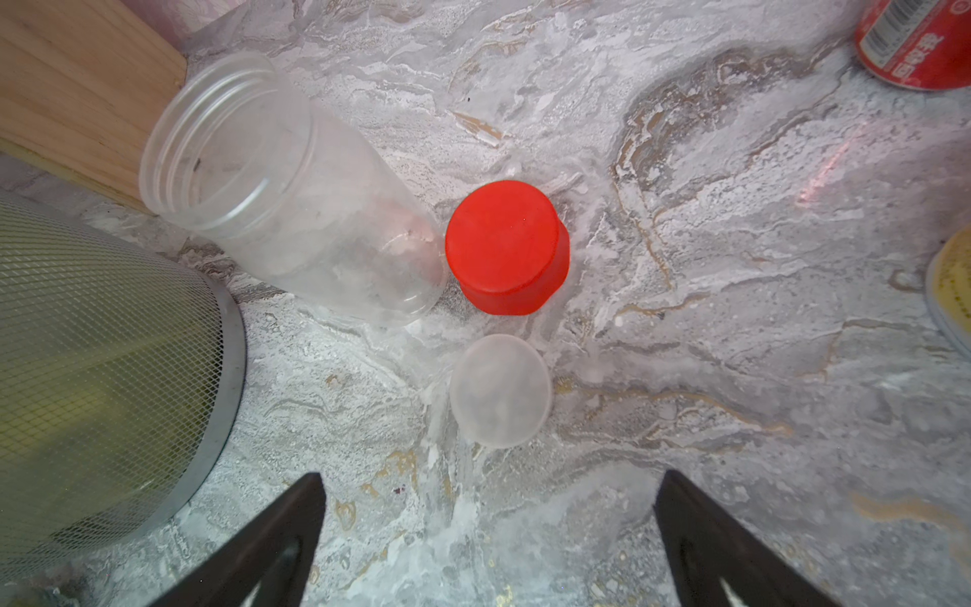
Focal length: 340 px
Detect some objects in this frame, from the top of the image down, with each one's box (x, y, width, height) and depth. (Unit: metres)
red plastic cap: [445, 181, 125, 134], 0.183 m
translucent plastic cap: [450, 334, 103, 114], 0.192 m

